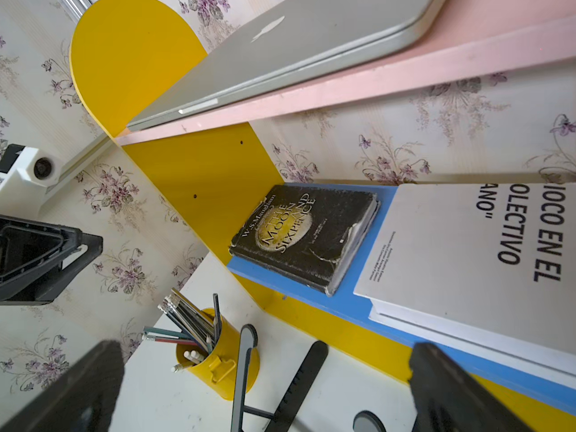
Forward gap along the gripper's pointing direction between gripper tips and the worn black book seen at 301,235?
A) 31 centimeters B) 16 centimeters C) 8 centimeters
A) 31 centimeters
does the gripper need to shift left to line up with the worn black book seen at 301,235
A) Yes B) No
B) No
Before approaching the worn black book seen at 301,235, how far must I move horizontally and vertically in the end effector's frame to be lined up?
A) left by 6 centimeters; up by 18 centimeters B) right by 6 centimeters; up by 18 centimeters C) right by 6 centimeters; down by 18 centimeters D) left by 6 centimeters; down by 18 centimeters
C) right by 6 centimeters; down by 18 centimeters
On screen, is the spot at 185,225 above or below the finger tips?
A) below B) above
B) above
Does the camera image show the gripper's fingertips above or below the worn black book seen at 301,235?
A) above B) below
B) below
